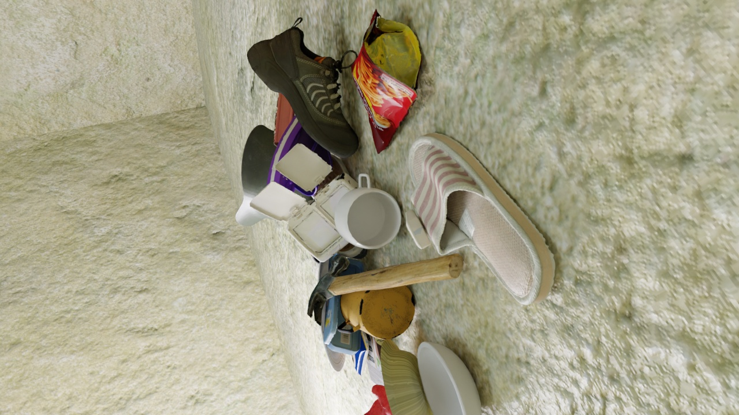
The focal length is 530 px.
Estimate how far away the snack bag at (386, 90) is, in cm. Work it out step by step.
Edge pixels: (419, 42), (375, 146)
Real span parallel to the image plane ≈ 15.3 cm
Span in the image = √((419 - 375)² + (146 - 42)²) = 113 px
Depth = focal length × real span / span in the image = 530 × 15.3 / 113 = 71.8 cm
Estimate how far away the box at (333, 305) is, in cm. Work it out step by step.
Edge pixels: (347, 257), (345, 354)
Real span parallel to the image plane ≈ 17.8 cm
Span in the image = √((347 - 345)² + (354 - 257)²) = 97 px
Depth = focal length × real span / span in the image = 530 × 17.8 / 97 = 97.3 cm
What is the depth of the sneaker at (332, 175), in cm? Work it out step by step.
Edge pixels: (332, 156), (357, 258)
Real span parallel to the image plane ≈ 20.0 cm
Span in the image = √((357 - 332)² + (258 - 156)²) = 105 px
Depth = focal length × real span / span in the image = 530 × 20.0 / 105 = 101.0 cm
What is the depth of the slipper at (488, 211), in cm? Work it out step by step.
Edge pixels: (411, 146), (543, 299)
Real span parallel to the image plane ≈ 22.3 cm
Span in the image = √((543 - 411)² + (299 - 146)²) = 202 px
Depth = focal length × real span / span in the image = 530 × 22.3 / 202 = 58.5 cm
